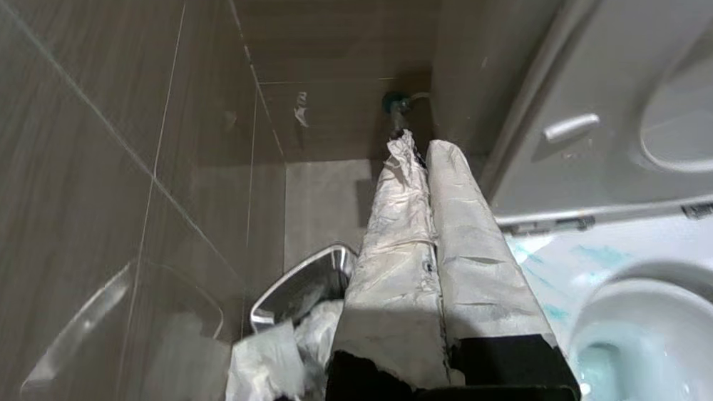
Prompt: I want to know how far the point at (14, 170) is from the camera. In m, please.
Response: 0.219 m

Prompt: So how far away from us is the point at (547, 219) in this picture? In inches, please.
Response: 19.0 in

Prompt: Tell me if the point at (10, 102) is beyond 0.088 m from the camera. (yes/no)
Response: yes

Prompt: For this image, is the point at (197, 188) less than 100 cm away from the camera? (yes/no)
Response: yes

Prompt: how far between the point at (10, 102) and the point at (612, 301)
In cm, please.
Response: 63.4 cm

